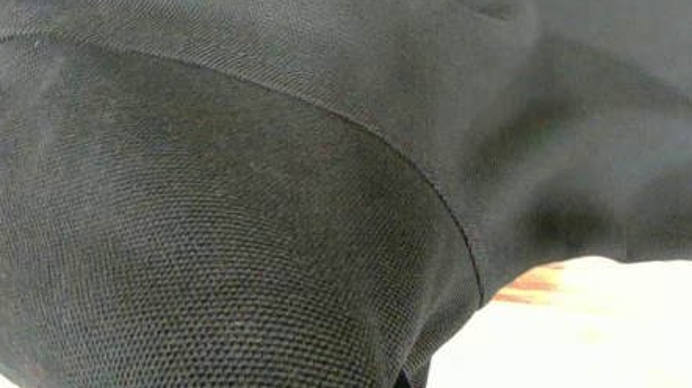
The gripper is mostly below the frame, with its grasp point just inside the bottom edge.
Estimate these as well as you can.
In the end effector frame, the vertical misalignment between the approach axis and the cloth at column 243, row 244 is 1 in up.
